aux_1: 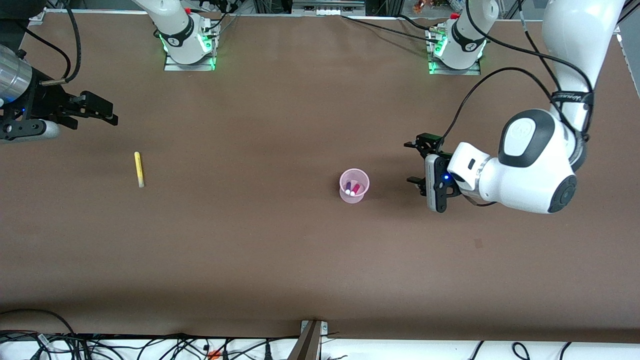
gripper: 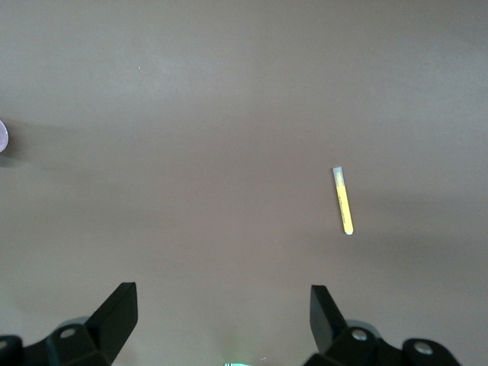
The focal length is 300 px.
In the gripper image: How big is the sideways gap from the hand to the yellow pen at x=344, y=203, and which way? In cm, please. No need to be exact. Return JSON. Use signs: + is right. {"right_cm": 20}
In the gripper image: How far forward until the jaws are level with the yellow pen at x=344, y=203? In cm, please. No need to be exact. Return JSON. {"estimate_cm": 39}
